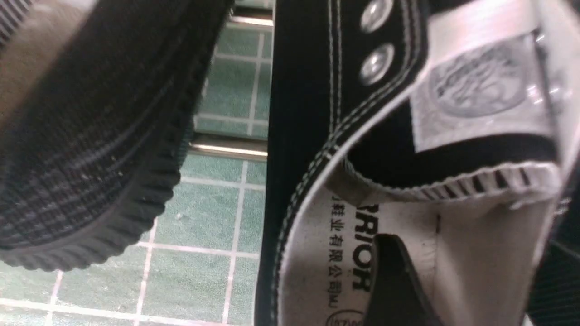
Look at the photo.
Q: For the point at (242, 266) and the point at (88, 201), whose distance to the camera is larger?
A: the point at (242, 266)
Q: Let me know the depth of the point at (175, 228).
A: 239 mm
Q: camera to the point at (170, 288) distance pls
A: 235 mm
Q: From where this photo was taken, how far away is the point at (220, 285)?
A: 234 mm
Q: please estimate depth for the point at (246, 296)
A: 233 mm
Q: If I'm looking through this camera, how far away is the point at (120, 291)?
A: 236 mm
